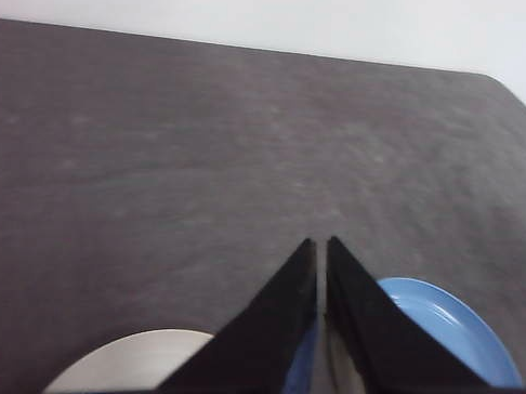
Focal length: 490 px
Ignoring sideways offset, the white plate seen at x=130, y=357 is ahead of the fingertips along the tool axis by 19.3 cm.
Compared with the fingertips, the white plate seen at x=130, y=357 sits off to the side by 14.9 cm to the left.
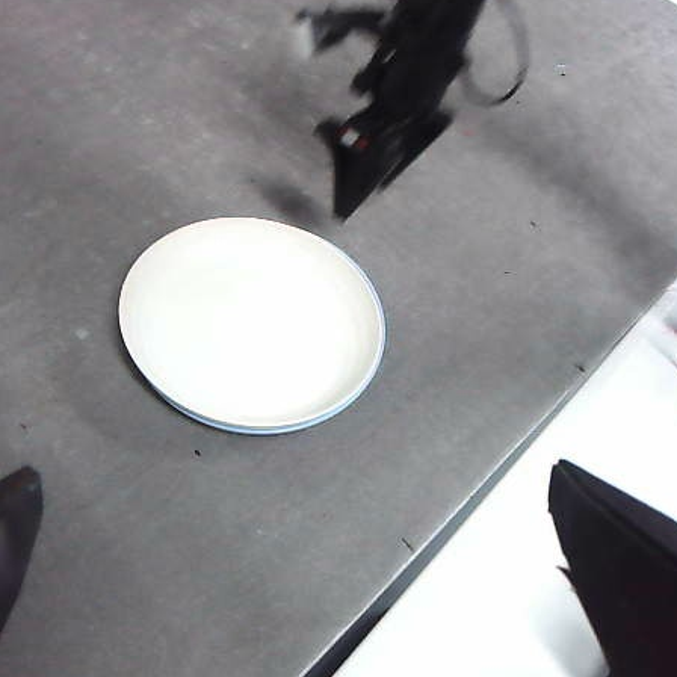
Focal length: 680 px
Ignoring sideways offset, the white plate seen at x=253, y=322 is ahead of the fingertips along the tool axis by 41.7 cm.
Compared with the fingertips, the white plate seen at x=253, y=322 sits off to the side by 3.8 cm to the left.
